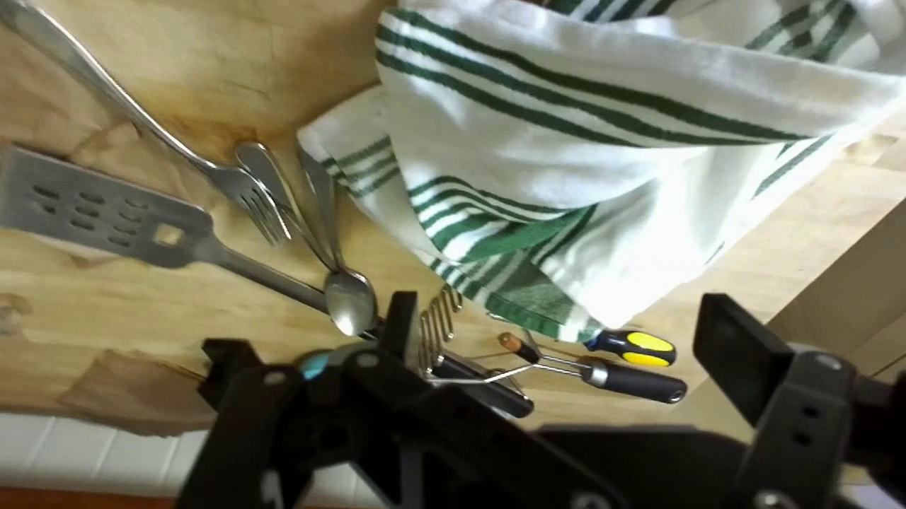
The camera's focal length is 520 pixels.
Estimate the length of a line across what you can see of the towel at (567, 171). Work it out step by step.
Physical size: about 30.7 cm
Endpoints: (328, 171), (819, 171)
Size in the image = 819 - 328 = 491 px
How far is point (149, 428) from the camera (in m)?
0.661
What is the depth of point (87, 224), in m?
0.375
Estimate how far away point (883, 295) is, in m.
0.746
